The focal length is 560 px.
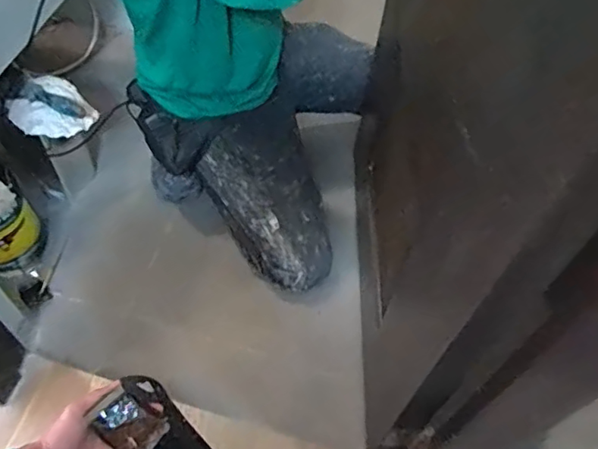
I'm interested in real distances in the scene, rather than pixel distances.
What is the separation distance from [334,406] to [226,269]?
0.354m

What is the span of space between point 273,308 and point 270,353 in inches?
3.54

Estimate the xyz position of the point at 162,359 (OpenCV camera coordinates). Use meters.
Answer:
(-0.265, 0.263, 1.072)

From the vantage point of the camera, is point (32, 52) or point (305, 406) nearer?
point (305, 406)

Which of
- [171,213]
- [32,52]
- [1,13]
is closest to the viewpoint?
[1,13]

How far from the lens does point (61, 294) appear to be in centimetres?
113.8

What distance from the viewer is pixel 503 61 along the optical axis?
1.042 meters

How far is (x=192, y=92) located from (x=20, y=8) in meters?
0.313

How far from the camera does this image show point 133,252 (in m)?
1.254

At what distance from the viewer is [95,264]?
122.1 centimetres

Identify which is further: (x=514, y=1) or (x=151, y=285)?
(x=151, y=285)

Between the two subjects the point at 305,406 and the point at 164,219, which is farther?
the point at 164,219

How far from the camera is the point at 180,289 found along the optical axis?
3.798ft

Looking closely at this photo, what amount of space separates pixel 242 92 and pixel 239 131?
74 mm

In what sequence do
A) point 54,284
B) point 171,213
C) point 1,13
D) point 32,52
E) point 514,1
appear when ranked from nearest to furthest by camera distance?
point 1,13 → point 514,1 → point 54,284 → point 171,213 → point 32,52

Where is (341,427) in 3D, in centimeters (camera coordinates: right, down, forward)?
(7.3, 35.3, 97.9)

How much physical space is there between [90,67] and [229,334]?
920 mm

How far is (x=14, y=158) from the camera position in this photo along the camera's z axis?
48.52 inches

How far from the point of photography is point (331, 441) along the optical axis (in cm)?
96.4

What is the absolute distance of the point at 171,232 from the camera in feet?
4.195

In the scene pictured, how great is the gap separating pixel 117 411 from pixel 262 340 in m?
0.408

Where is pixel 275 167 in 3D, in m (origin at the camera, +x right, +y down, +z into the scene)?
(-0.044, -0.105, 1.030)

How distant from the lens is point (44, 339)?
1081 millimetres
